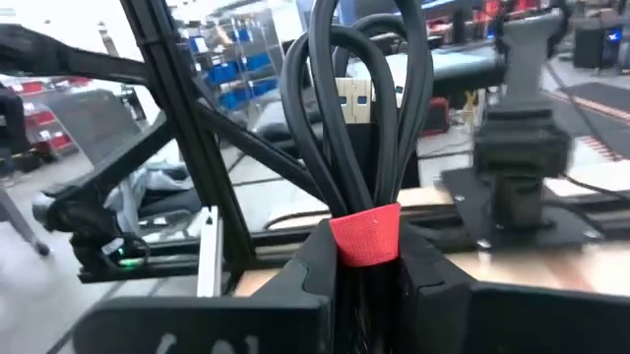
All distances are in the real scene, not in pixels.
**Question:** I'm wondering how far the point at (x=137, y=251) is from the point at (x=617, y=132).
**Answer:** Just about 303.8 centimeters.

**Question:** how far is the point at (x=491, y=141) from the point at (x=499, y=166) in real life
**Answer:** Roughly 3.3 centimeters in a straight line.

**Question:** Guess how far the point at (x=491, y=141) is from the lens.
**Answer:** It's roughly 33.9 centimeters from the lens.

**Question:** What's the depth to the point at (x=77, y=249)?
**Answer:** It's roughly 47.4 centimeters from the lens.

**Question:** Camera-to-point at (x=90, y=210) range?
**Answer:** About 45.8 centimeters from the camera.

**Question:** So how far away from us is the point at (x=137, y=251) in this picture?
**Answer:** Its depth is about 51.9 centimeters.

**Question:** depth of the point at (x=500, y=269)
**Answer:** It's roughly 34.5 centimeters from the lens.

